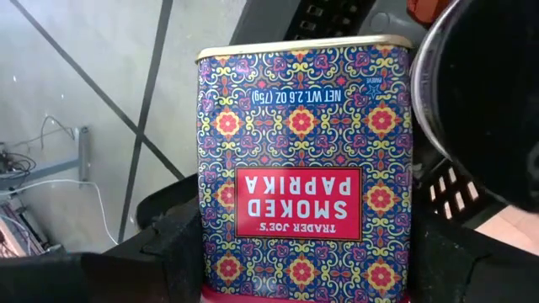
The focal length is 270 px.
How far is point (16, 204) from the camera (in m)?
4.089
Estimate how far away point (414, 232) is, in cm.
8.1
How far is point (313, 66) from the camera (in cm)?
7.3
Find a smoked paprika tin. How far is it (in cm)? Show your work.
Position in the image: (304, 112)
Edge pixels: (199, 169), (410, 169)
Size in pixels = 410 - 199 = 211 px
Real size ≈ 5.9 cm
Distance = focal length * real size / size in pixels = 270 * 5.9 / 211 = 7.5 cm
